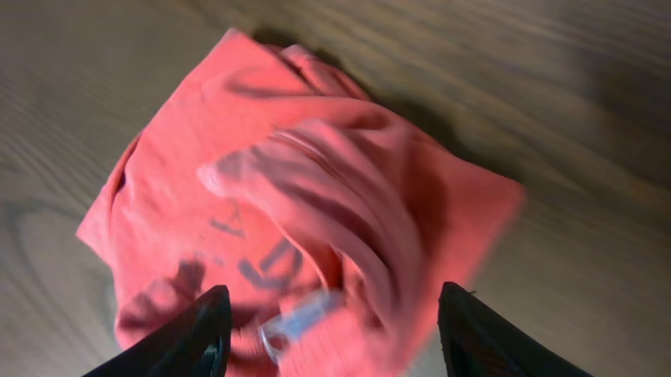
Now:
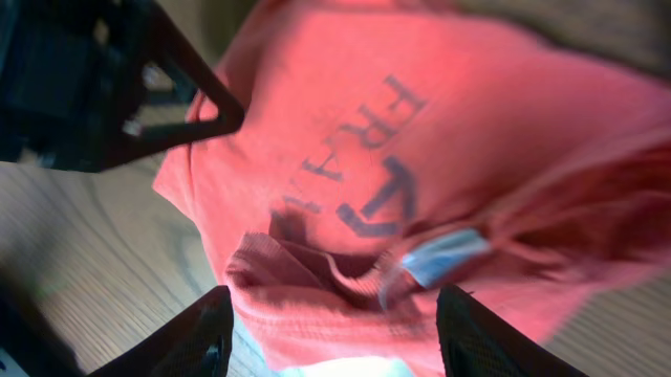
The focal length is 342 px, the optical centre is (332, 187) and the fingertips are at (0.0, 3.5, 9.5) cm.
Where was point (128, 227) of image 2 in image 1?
[50, 276]
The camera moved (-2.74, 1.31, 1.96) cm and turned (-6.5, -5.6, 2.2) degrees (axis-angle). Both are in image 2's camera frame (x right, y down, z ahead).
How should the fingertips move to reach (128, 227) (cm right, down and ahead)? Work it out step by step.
In image 1: (50, 276)
Lens distortion: small
Without the rotation = (50, 276) rotated by (6.5, 5.6, -2.2) degrees = (110, 240)
Parallax in x = 110 - 128 = -18 px
Pixels from centre = 110 - 332 = -222 px
Depth = (focal length * move right - pixels from centre * move ahead) / parallax = (342 * (-2.74) - (-222) * 1.96) / (-18) = (-937.08 - (-435.12)) / (-18) = -501.96 / (-18) = 27.9 cm
Right of the camera: about -16.8 cm
Down from the camera: about 3.4 cm
From the fingertips = (right, down, depth) - fingertips = (-16.8, 3.4, 27.9) - (0.0, 3.5, 9.5) = (-16.8, -0.1, 18.4) cm
Between the fingers? no
